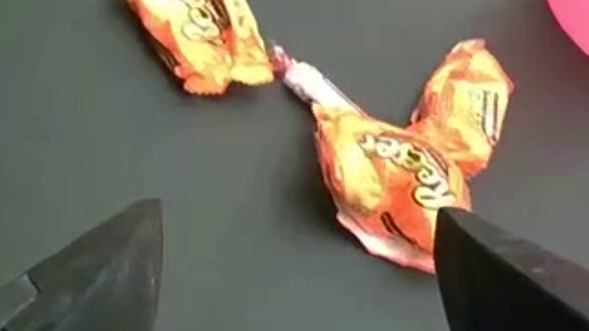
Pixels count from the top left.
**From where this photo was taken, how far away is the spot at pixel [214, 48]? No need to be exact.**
The depth is 10 in.

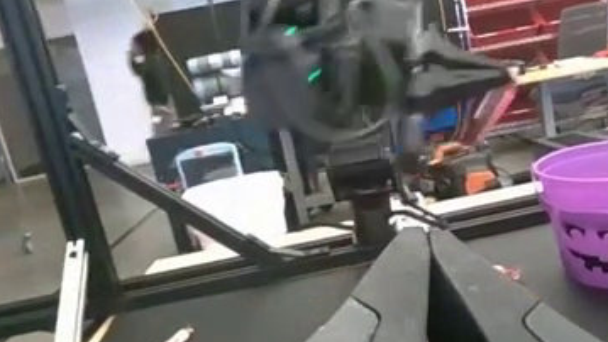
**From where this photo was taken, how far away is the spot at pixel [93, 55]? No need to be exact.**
The depth is 196 in.

